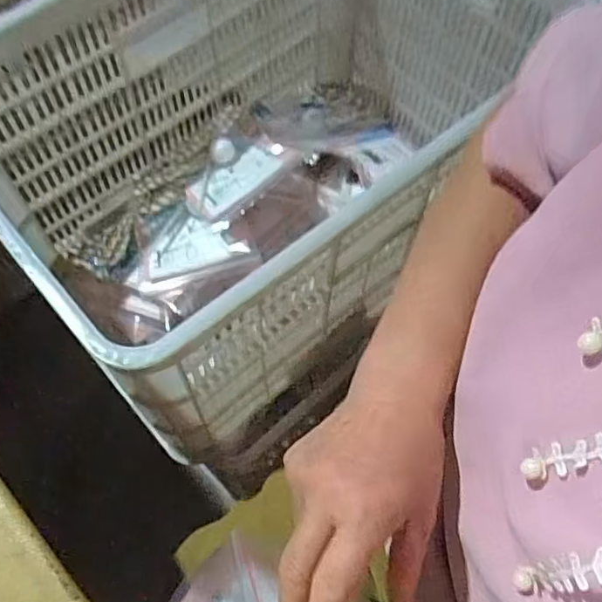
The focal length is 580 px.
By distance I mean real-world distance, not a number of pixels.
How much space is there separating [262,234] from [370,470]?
0.572 m

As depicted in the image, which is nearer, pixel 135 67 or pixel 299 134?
pixel 135 67

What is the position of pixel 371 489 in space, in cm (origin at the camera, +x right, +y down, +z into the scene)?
(3.5, 9.4, 27.7)

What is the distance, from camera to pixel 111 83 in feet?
2.479

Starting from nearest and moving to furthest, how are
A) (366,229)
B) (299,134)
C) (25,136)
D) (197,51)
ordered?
(366,229) → (25,136) → (197,51) → (299,134)

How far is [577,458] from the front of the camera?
0.260m

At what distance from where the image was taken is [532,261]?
0.956 ft

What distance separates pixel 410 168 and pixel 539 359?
32.0 centimetres

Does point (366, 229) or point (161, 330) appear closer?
point (366, 229)

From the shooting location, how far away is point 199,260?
780 millimetres

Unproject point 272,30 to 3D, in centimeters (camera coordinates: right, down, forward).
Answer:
(-4.2, -35.8, 88.2)

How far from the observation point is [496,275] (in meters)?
0.313

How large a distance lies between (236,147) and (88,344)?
436 millimetres

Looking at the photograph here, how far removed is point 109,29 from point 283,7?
27.0 cm

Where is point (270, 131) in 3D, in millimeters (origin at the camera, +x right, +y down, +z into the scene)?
(-44, -226, 869)

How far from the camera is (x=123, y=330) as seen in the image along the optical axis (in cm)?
78.6

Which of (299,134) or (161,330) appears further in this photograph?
(299,134)

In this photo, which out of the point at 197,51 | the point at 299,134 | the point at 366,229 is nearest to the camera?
the point at 366,229

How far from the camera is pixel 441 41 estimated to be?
0.837 metres

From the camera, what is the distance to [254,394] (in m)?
0.713

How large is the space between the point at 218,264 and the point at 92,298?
200 millimetres

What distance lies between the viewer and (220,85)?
34.73 inches

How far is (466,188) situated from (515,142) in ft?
0.145
